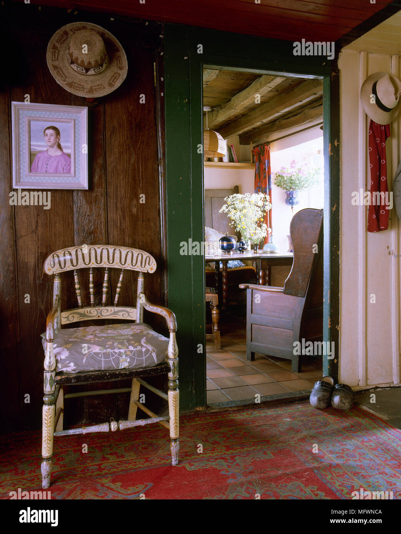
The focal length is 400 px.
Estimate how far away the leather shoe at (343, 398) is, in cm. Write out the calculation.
Edges: (342, 383), (342, 410)
Physical size parallel to the image plane ≈ 17.0 cm
Size in pixels = 410 - 383 = 27 px
Distance from the camera = focal length · physical size / size in pixels = 400 · 17.0 / 27 = 251.9 cm
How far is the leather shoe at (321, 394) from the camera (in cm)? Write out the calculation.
Edges: (325, 376), (318, 409)
Physical size parallel to the image plane ≈ 22.2 cm
Size in pixels = √((325 - 318)² + (409 - 376)²) = 34 px
Distance from the camera = focal length · physical size / size in pixels = 400 · 22.2 / 34 = 261.2 cm
